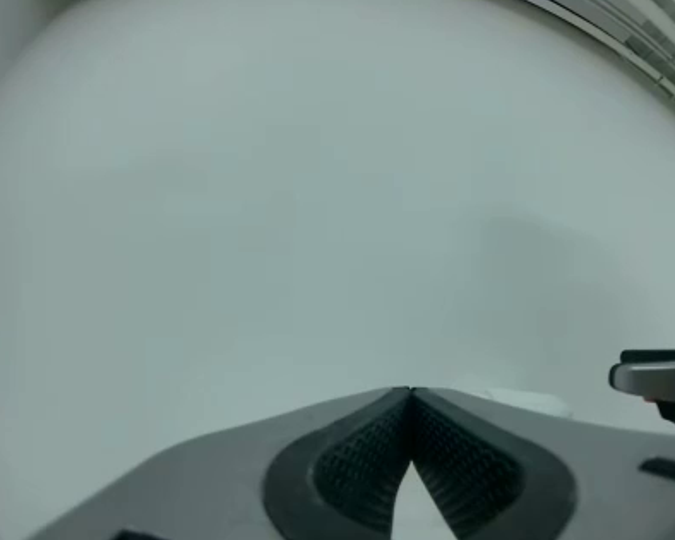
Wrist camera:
depth reading for the surface at (579, 42): 0.533 m
lens-to-surface at (298, 299) distance: 0.348 m
the surface at (316, 170) depth estimate: 0.391 m
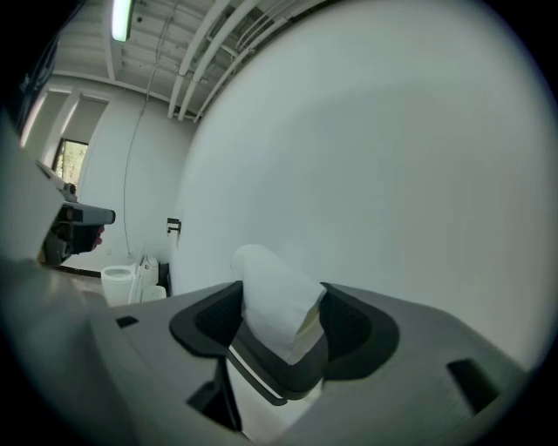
depth reading for the surface at (170, 236): 1.439 m
lens-to-surface at (316, 206) distance: 0.164 m
the surface at (309, 138) depth estimate: 0.183 m
